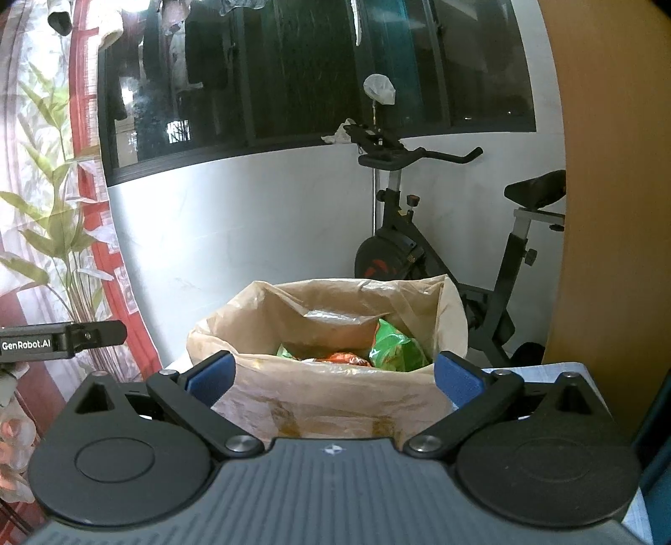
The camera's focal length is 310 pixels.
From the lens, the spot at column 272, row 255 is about 1441mm away.
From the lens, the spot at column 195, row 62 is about 1140mm away.
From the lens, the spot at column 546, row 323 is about 1036mm away.
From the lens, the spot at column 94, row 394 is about 66mm away.
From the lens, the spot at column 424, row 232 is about 1542mm away.
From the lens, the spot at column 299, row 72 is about 1429mm away.
